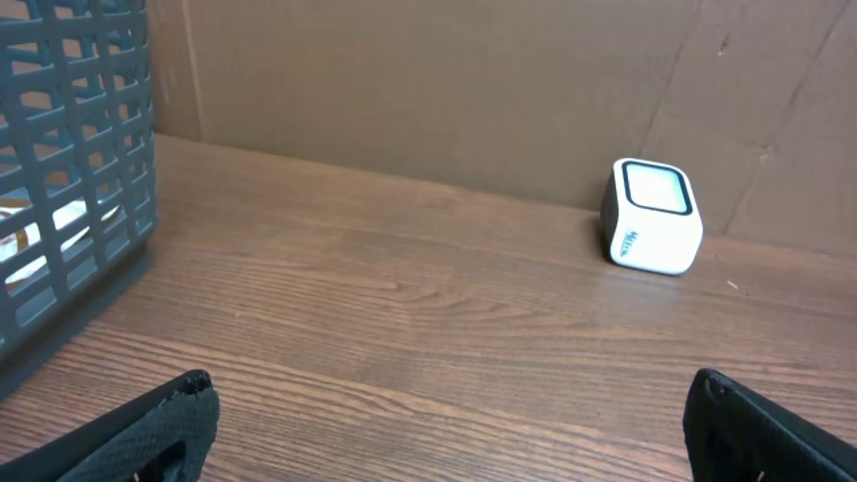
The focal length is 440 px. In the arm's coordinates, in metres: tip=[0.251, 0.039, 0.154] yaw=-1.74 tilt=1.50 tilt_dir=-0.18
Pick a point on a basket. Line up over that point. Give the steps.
Basket: pixel (78, 206)
Going straight down, the gripper lands: below the image
Error right in the image ≈ -0.217 m
Error up in the image ≈ 0.184 m
Image right, in the arm's axes = (cos(yaw), sin(yaw)) = (cos(-1.74), sin(-1.74)) = (-0.168, -0.986)
Image up, in the arm's axes = (-sin(yaw), cos(yaw)) = (0.986, -0.168)
Move = error right × image right + error up × image up = -0.217 × (-0.168, -0.986) + 0.184 × (0.986, -0.168) = (0.218, 0.183) m
Target = tip + move = (0.251, 0.039) + (0.218, 0.183) = (0.469, 0.222) m
Length of the move = √(0.218² + 0.183²) = 0.285 m
Lined up already (within 0.02 m)? 0.285 ≥ 0.02, so no
